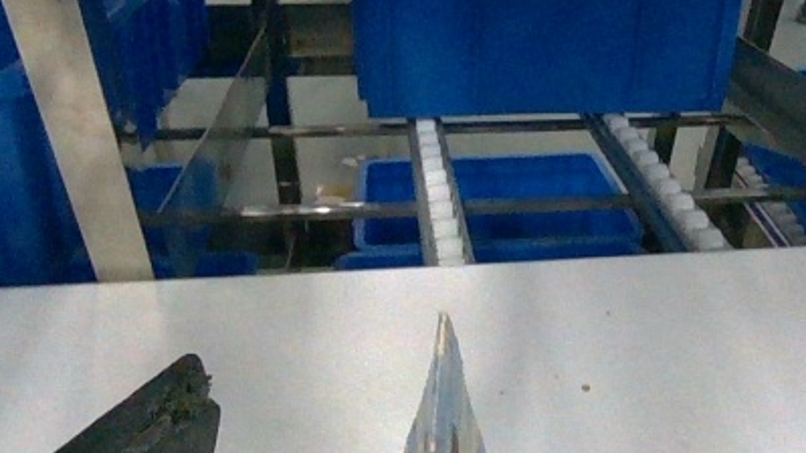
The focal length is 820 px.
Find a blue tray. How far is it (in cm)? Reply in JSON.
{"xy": [659, 33], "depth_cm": 93.3}
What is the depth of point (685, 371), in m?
0.477
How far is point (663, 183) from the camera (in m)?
0.803
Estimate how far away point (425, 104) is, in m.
0.941
